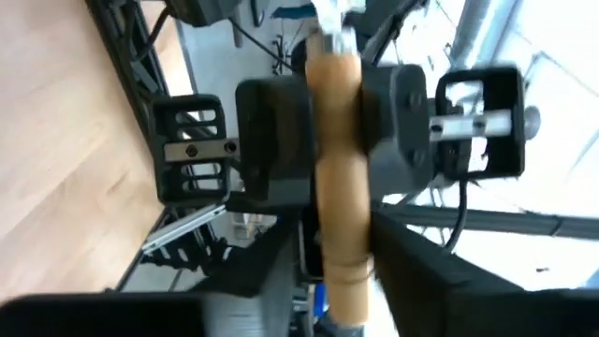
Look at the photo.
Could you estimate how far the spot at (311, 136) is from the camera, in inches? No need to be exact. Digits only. 4
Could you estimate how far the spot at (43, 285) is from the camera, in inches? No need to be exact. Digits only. 12
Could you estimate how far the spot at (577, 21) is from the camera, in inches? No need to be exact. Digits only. 108
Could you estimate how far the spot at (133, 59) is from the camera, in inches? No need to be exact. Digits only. 15
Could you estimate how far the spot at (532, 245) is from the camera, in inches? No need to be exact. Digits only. 112
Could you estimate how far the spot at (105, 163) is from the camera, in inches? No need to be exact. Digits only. 15
